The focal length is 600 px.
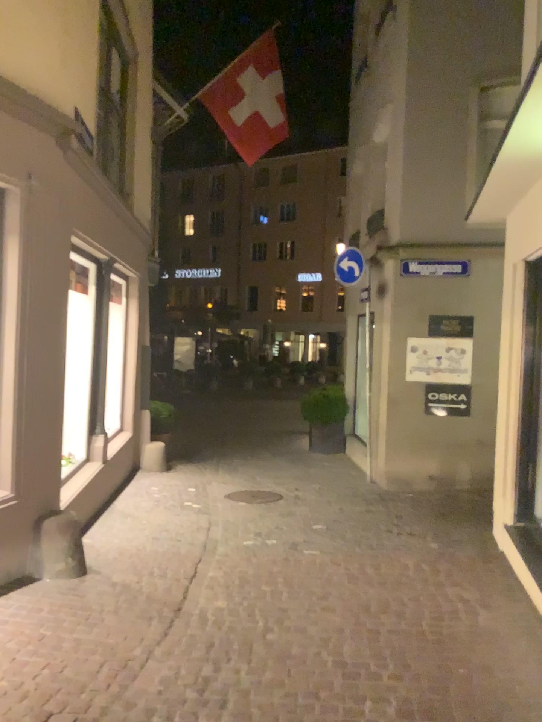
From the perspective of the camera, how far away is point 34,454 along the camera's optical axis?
13.9 feet

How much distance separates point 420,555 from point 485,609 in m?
1.08

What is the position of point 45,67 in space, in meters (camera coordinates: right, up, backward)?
(-1.58, 2.01, -4.22)

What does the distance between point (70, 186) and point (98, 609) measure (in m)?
3.14

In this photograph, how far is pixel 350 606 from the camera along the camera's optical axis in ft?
12.8

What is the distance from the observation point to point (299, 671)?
10.1ft

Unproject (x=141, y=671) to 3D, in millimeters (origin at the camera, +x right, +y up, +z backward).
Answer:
(-655, -1621, -3057)

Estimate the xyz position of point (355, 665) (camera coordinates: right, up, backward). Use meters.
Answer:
(0.45, -1.63, -3.14)

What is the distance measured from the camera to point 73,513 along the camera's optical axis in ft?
15.6

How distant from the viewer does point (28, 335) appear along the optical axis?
415 centimetres

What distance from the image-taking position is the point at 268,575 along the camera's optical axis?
14.7 ft

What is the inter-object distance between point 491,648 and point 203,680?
1613mm

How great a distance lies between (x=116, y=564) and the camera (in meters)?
4.57

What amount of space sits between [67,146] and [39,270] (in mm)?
1081

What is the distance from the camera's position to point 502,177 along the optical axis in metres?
4.20

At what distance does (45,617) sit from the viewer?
357 cm
